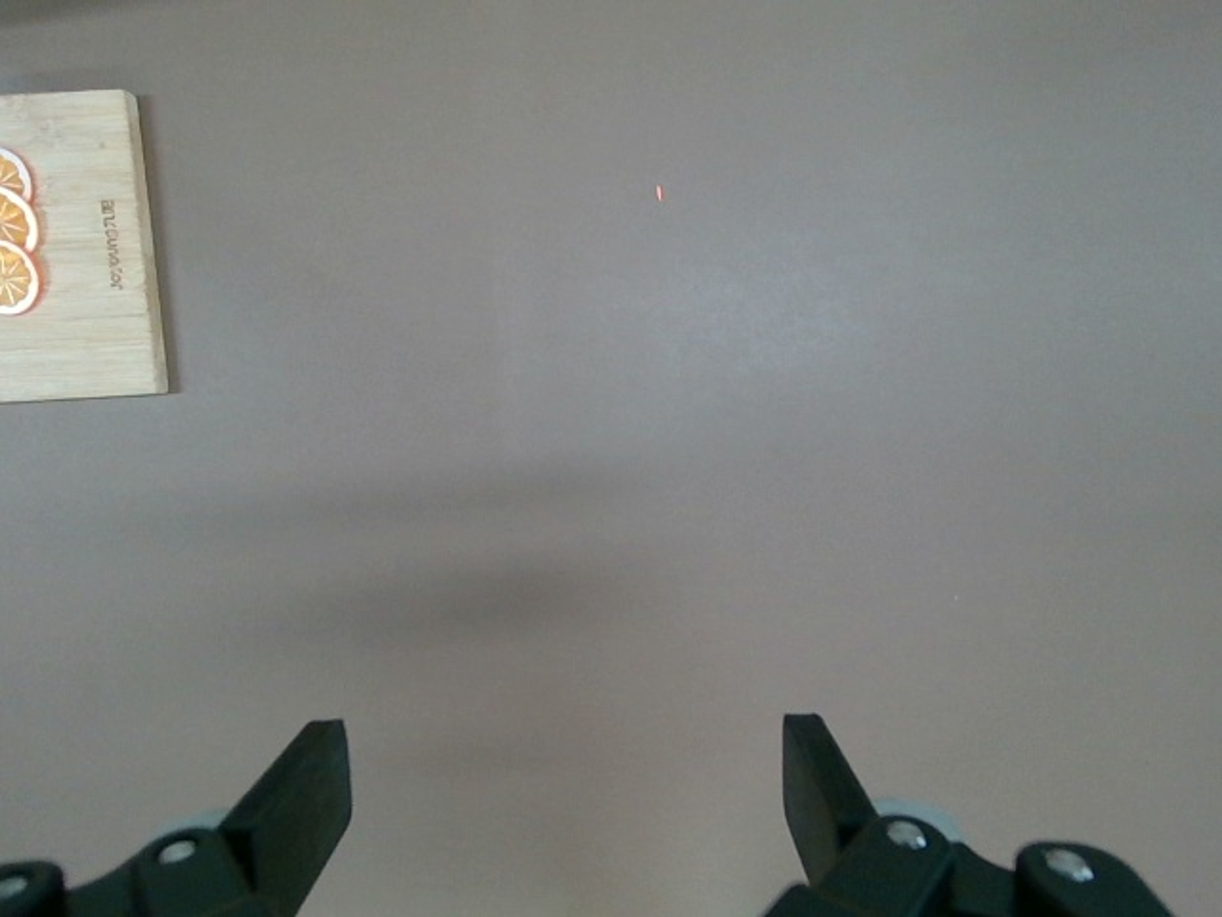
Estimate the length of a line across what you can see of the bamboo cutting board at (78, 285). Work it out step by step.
Physical size ≈ 23.4 cm
Edge pixels: (68, 94), (84, 396)
Size in the image = sqrt((84 - 68)^2 + (396 - 94)^2) = 302 px
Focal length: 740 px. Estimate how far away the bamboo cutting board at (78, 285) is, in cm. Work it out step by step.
Distance = focal length * physical size / size in the image = 740 * 23.4 / 302 = 57.3 cm
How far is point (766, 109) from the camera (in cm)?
57.6
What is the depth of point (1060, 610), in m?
0.61
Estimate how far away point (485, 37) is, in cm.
57.5
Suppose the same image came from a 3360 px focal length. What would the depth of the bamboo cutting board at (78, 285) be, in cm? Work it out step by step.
Distance = focal length * physical size / size in the image = 3360 * 23.4 / 302 = 260.3 cm
